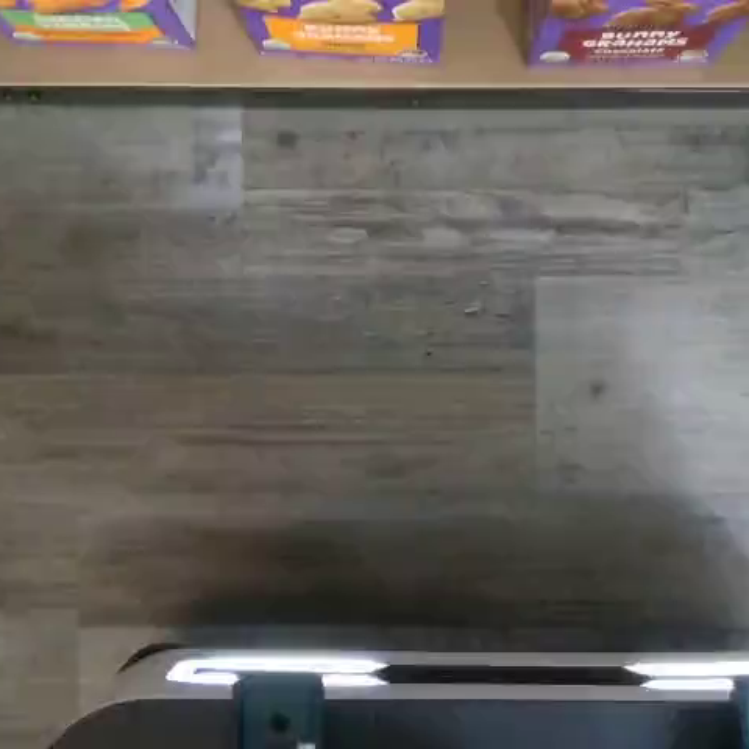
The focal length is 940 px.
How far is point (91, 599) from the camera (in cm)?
80.6
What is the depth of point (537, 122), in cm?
79.2
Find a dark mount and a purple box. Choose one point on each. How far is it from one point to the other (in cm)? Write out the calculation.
Dark mount: at (280, 712), depth: about 48.8 cm
Purple box: at (631, 33), depth: about 64.6 cm
Gap in the image plane: about 46.7 cm
Depth gap = 64.6 - 48.8 = 15.8 cm
Distance = sqrt(gap in the image plane^2 + depth gap^2) = sqrt(46.7^2 + 15.8^2) = 49.3 cm
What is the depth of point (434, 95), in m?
0.793
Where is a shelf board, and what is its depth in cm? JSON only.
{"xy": [492, 70], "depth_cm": 72.4}
